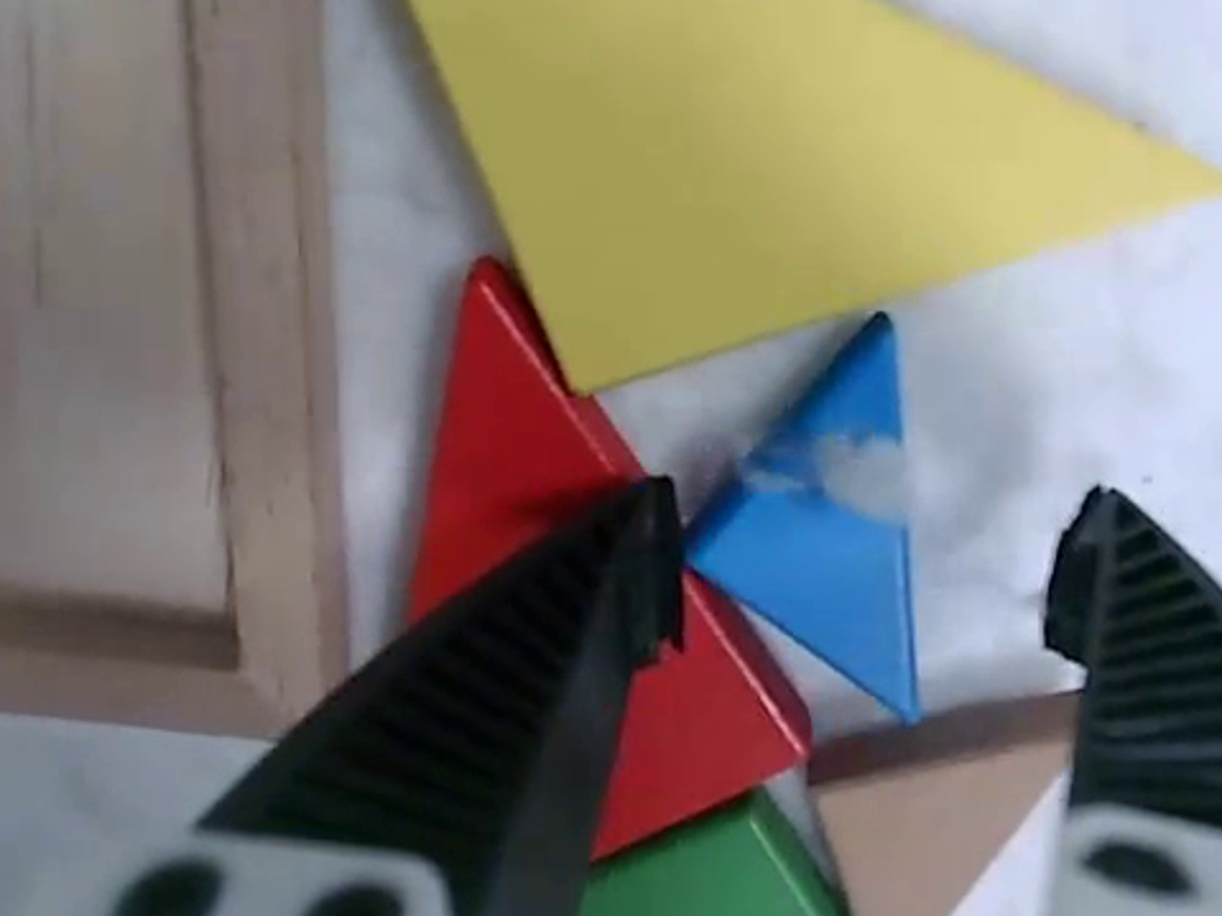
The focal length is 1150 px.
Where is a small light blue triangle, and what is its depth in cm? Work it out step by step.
Location: (838, 516)
Endpoints: (688, 528), (907, 517)
Apparent span = sqrt((907 - 688)^2 + (528 - 517)^2) = 219 px
Actual span ≈ 2.4 cm
Distance = focal length * actual span / apparent span = 1150 * 2.4 / 219 = 12.6 cm
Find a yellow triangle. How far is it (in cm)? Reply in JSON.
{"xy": [713, 121], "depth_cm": 11.1}
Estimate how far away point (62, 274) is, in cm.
12.7
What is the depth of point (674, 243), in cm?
11.5
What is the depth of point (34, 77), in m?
0.121
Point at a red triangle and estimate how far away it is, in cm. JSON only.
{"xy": [508, 442], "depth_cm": 12.4}
